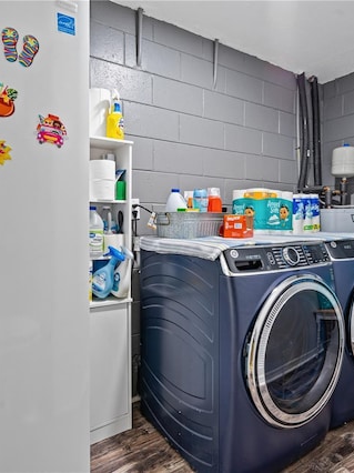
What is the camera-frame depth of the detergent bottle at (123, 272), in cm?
191.1
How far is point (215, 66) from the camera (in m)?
2.535
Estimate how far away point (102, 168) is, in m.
1.808
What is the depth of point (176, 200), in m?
1.991
